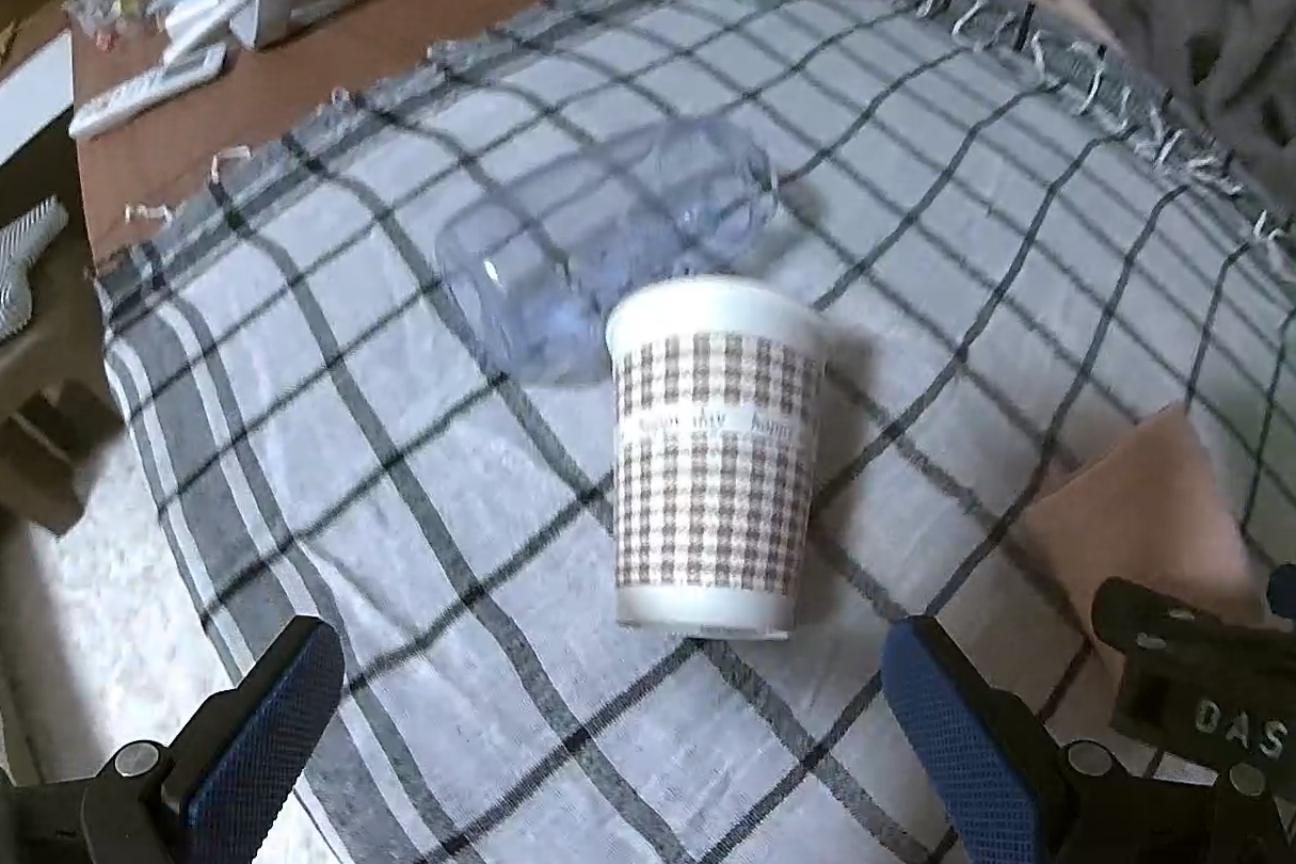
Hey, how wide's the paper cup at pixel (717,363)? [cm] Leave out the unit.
5.6
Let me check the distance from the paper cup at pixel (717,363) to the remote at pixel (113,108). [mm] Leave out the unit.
568
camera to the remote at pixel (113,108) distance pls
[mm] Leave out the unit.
389
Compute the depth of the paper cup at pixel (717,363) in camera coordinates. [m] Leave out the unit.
0.175
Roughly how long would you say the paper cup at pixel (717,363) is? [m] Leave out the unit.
0.098
